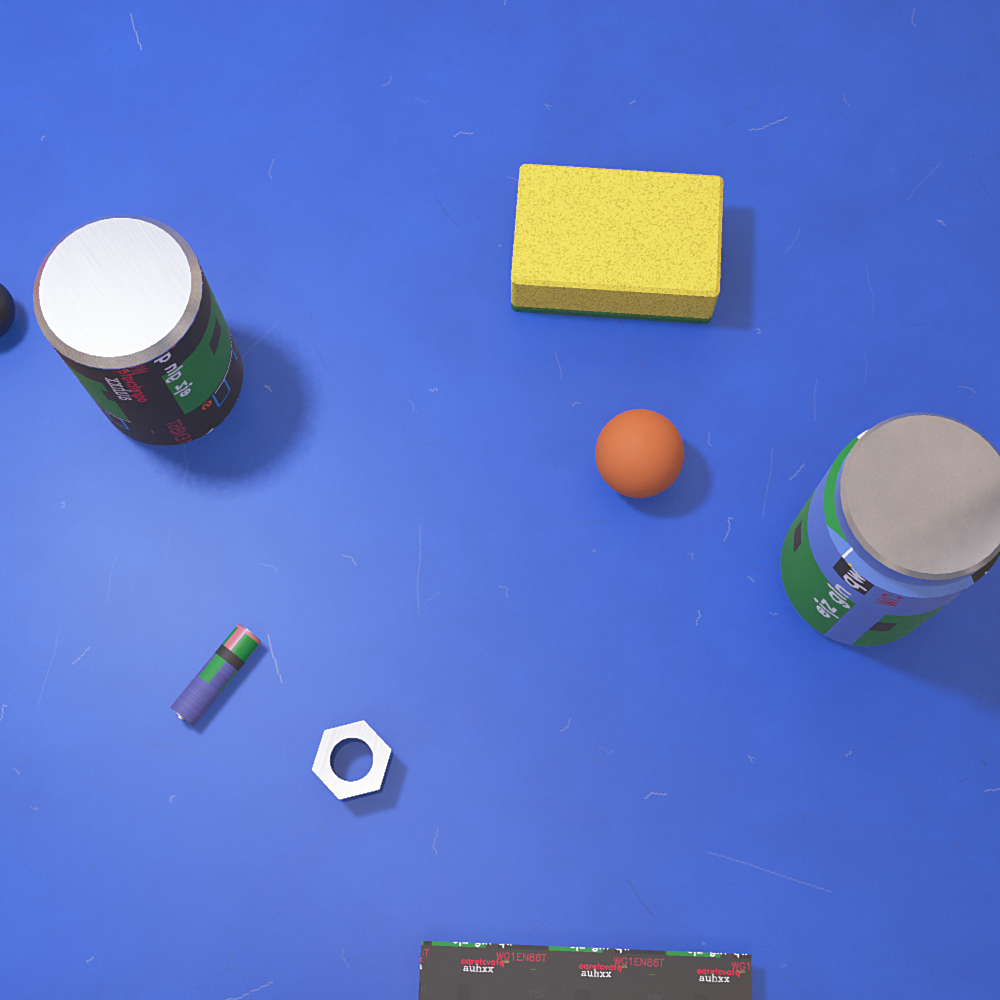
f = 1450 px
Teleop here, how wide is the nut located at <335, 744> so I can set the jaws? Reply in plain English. Maybe 1.5in.
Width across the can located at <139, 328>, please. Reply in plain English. I'd estimate 2.8in.
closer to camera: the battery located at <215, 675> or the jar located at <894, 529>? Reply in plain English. The closer one is the jar.
